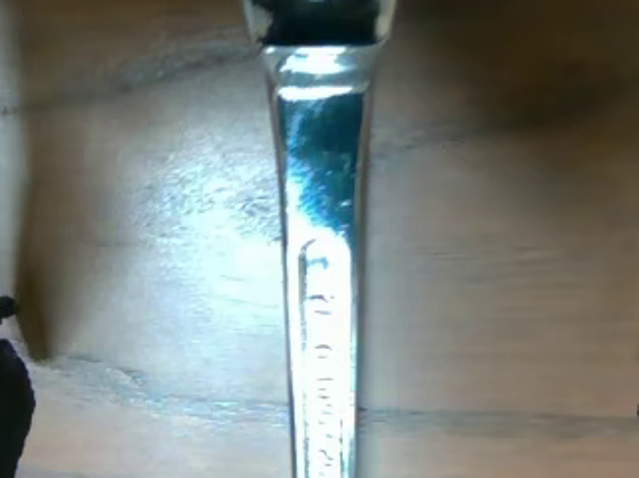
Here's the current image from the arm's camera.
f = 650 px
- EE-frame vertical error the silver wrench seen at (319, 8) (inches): 2 up
